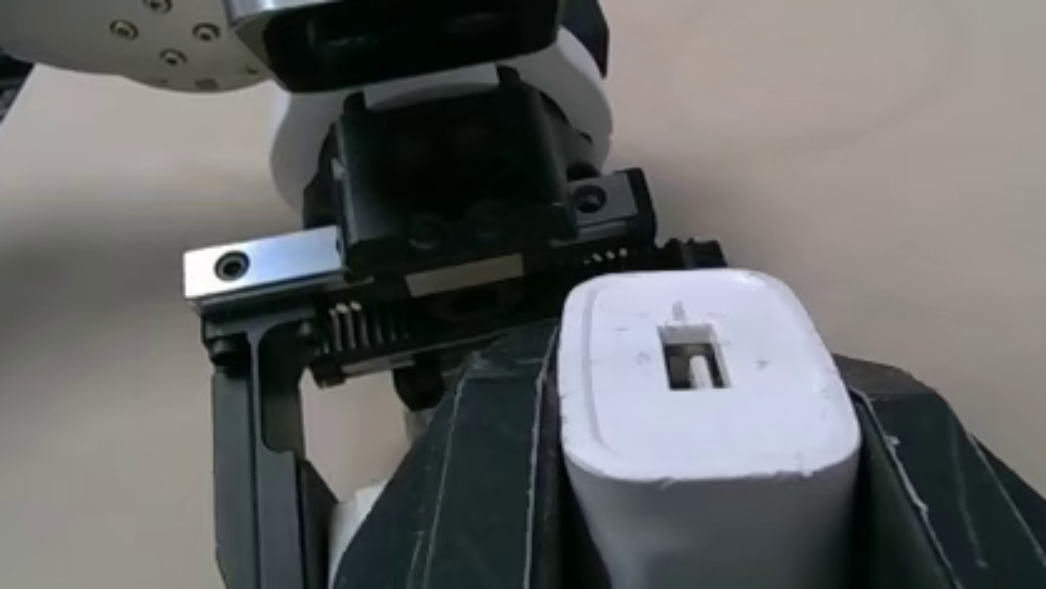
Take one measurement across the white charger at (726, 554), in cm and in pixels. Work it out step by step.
Actual span ≈ 1.8 cm
Edges: (590, 557), (846, 553)
Apparent span = √((846 − 590)² + (557 − 553)²) = 256 px
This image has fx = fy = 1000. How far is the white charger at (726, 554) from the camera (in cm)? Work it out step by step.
Depth = focal length × actual span / apparent span = 1000 × 1.8 / 256 = 7.0 cm
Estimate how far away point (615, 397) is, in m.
0.074
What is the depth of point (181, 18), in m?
0.217
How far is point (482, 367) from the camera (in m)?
0.081
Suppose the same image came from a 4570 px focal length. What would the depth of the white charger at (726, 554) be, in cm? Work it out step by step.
Depth = focal length × actual span / apparent span = 4570 × 1.8 / 256 = 32.1 cm
